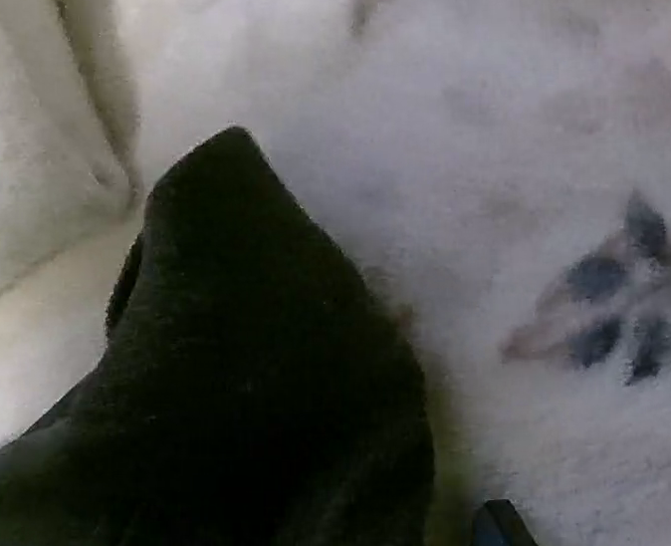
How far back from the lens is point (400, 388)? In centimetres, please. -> Point (400, 388) lies at roughly 11.4 centimetres from the camera.
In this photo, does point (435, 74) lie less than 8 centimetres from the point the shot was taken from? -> no
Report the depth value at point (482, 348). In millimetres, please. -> Point (482, 348) appears at a camera distance of 115 millimetres.
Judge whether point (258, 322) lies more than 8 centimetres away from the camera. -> yes
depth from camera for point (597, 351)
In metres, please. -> Relative to the camera, point (597, 351) sits at a depth of 0.106 metres.
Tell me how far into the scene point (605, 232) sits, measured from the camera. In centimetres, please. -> The range from the camera to point (605, 232) is 10.7 centimetres.
